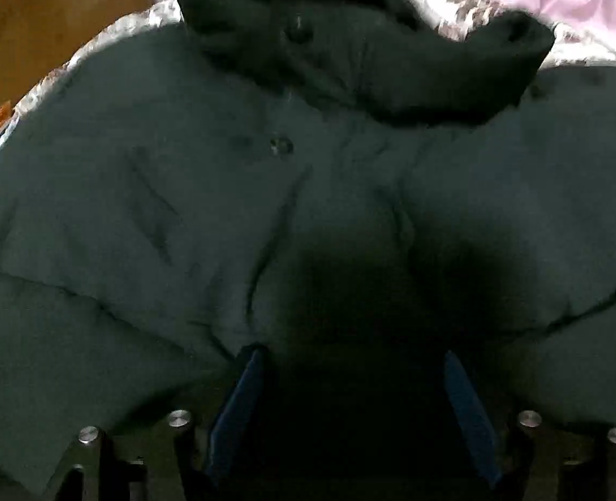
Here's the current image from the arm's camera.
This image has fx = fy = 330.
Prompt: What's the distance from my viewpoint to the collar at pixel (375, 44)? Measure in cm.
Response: 14.4

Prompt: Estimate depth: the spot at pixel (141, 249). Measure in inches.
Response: 5.4

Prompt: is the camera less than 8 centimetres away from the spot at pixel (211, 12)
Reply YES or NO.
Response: NO

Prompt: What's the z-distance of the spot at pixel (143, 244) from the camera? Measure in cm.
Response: 13.8

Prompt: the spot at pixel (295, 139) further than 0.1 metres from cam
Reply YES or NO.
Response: YES

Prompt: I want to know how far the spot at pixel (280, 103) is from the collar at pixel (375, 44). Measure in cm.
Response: 6.7

